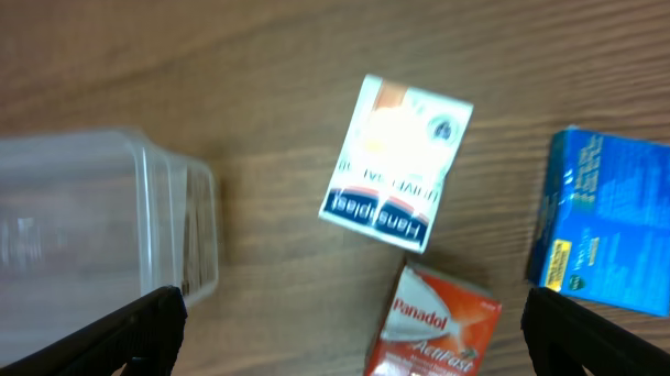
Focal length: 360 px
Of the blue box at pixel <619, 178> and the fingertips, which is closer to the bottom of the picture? The fingertips.
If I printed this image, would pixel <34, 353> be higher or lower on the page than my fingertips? Lower.
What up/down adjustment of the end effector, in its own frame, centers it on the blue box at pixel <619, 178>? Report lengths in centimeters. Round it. 3 centimeters down.
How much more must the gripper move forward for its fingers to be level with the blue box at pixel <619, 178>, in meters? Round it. 0.14 meters.
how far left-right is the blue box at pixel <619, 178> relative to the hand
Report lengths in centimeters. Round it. 18 centimeters right.
